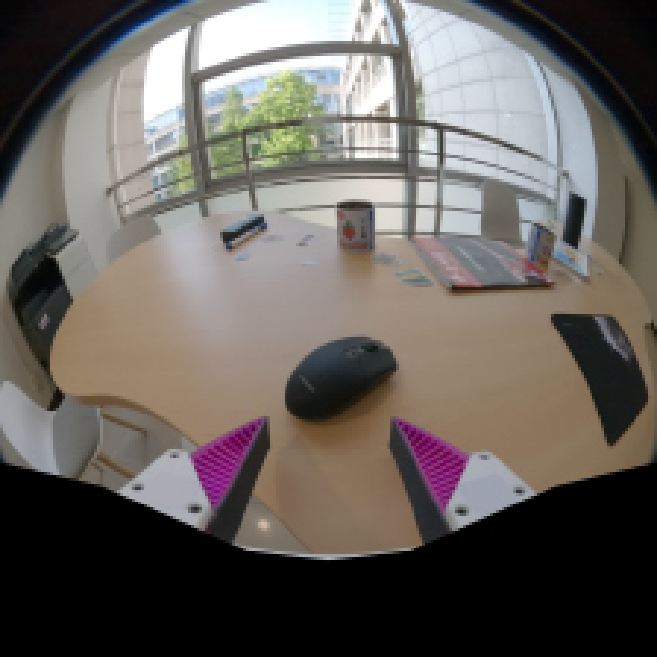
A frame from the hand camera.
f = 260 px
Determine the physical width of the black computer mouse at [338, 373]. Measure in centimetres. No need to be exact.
6 centimetres
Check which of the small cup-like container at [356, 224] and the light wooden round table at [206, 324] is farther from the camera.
The small cup-like container
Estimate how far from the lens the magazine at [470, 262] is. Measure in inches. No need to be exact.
16 inches
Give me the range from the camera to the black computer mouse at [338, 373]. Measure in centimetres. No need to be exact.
21 centimetres
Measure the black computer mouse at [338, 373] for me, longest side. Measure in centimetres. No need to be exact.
10 centimetres
